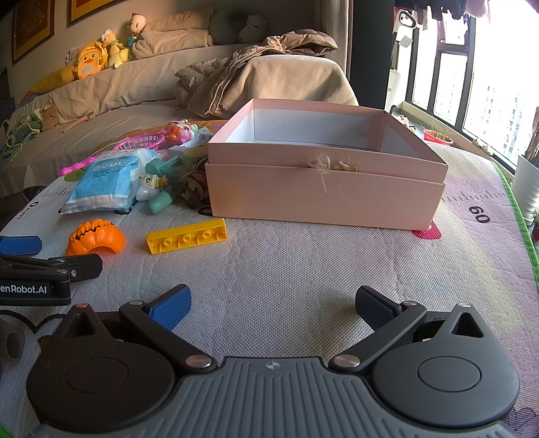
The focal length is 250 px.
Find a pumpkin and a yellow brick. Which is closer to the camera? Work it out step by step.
Pumpkin: at (96, 238), depth ≈ 16.1 cm
Yellow brick: at (187, 236), depth ≈ 18.2 cm
Compare the depths: 16.1 < 18.2
Closer to the camera: pumpkin
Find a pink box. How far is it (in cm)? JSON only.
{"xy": [323, 189], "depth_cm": 18.7}
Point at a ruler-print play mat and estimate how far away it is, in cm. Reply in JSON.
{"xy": [303, 270], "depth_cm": 17.1}
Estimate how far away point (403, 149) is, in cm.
23.5
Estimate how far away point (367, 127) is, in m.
0.33
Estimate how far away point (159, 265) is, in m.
0.17
